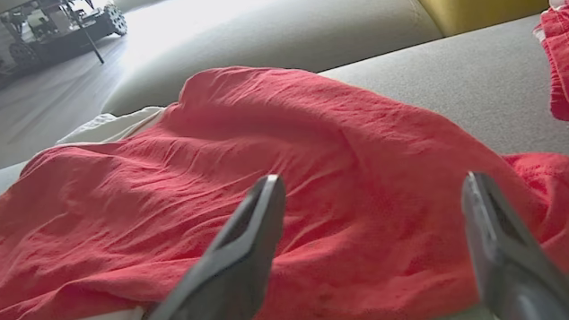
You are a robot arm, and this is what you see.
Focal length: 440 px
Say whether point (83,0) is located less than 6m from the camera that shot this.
Yes.

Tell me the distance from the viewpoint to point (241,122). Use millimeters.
Looks like 337mm.

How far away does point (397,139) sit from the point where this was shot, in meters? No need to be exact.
Around 0.23m.

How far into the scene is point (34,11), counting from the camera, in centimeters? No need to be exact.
The depth is 266cm.

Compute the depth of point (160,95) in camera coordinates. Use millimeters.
Somewhere near 699mm.

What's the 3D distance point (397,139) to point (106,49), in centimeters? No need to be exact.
I get 261cm.

